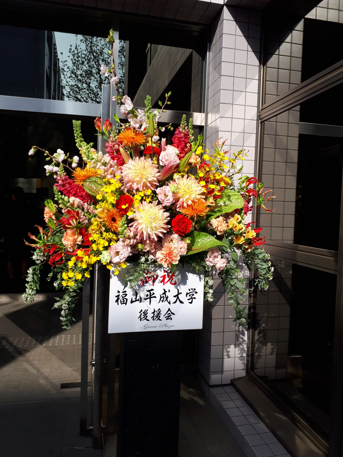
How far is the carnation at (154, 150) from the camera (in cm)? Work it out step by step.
Edges: (143, 151), (160, 151)
Real size: about 7.8 cm
Size in the image = 160 - 143 = 17 px
Focal length: about 360 px
Depth = focal length * real size / size in the image = 360 * 7.8 / 17 = 165.2 cm
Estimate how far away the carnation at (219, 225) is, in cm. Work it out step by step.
Edges: (213, 218), (223, 233)
Real size: about 7.3 cm
Size in the image = sqrt((223 - 213)^2 + (233 - 218)^2) = 18 px
Depth = focal length * real size / size in the image = 360 * 7.3 / 18 = 146.0 cm
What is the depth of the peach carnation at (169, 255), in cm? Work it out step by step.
Edges: (169, 242), (177, 264)
Real size: about 7.9 cm
Size in the image = sqrt((177 - 169)^2 + (264 - 242)^2) = 23 px
Depth = focal length * real size / size in the image = 360 * 7.9 / 23 = 123.7 cm
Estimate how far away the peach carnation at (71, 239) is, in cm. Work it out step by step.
Edges: (65, 232), (76, 247)
Real size: about 7.8 cm
Size in the image = sqrt((76 - 65)^2 + (247 - 232)^2) = 19 px
Depth = focal length * real size / size in the image = 360 * 7.8 / 19 = 147.8 cm
